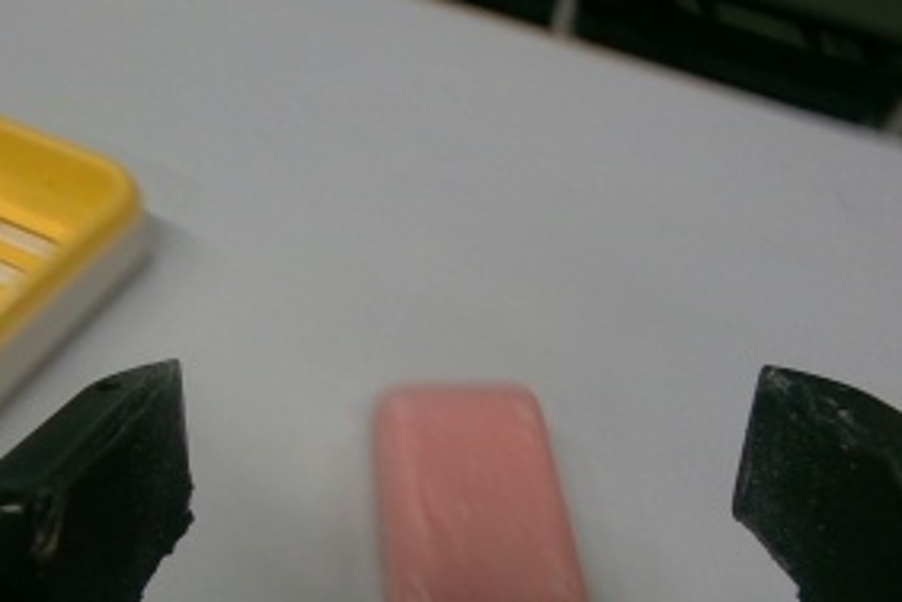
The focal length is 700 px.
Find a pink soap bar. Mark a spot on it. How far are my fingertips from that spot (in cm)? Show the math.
Where the fingertips would meet: pixel (447, 411), depth: about 11.2 cm
Pink soap bar: pixel (484, 587), depth: about 17.5 cm
Forward = object depth - fingertip depth = 17.5 - 11.2 = 6.3 cm
Right of the fingertips: about 1.4 cm
Down from the fingertips: about 4.8 cm
Total distance = sqrt(forward^2 + right^2 + down^2) = sqrt(6.3^2 + 1.4^2 + 4.8^2) = 8.0 cm
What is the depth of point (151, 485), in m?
0.084
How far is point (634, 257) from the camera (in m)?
0.303
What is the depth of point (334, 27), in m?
0.399
